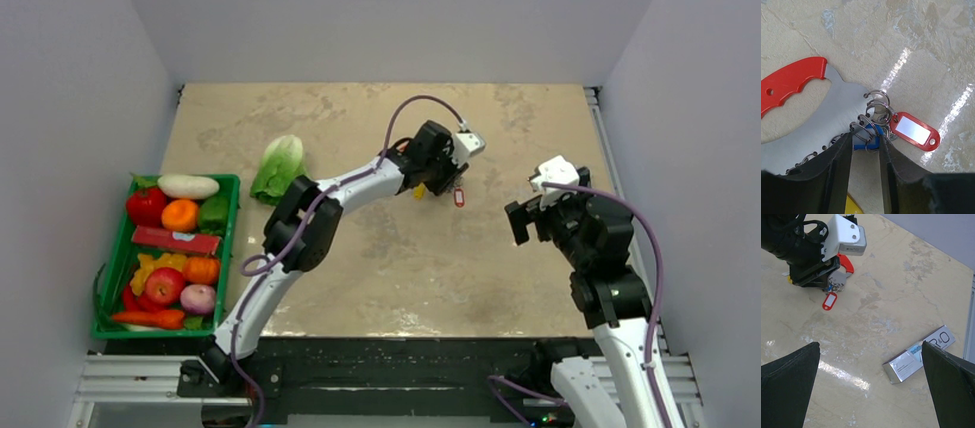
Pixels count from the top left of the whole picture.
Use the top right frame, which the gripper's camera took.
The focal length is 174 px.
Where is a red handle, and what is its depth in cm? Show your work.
Location: (778, 100)
Opposite edges: (764, 78), (783, 104)
Size in pixels = √((783 − 764)² + (104 − 78)²) = 32 px
Actual size ≈ 3.0 cm
Depth = focal length × actual size ÷ size in pixels = 174 × 3.0 ÷ 32 = 16.3 cm
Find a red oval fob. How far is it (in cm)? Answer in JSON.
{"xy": [914, 129], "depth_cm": 15.7}
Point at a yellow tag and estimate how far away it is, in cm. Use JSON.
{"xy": [852, 207], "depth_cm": 16.0}
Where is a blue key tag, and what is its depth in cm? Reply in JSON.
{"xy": [865, 139], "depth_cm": 15.8}
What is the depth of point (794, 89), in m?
0.161
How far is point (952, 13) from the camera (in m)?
0.159
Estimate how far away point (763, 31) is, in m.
0.166
